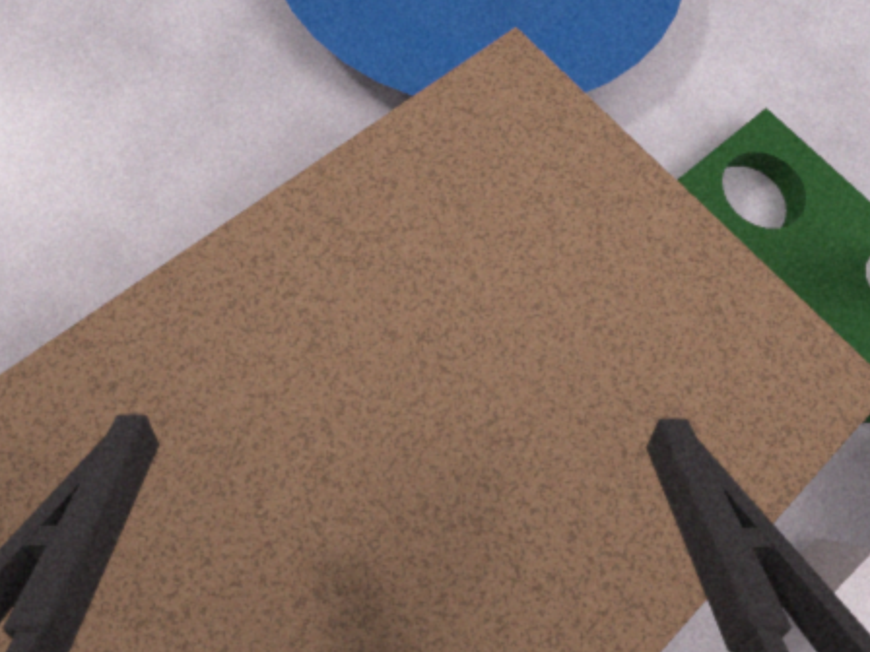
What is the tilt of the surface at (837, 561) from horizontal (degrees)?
about 90°
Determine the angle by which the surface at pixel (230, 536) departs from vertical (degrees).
about 90°
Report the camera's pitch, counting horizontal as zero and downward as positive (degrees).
about 76°
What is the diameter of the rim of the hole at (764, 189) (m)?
about 0.036 m
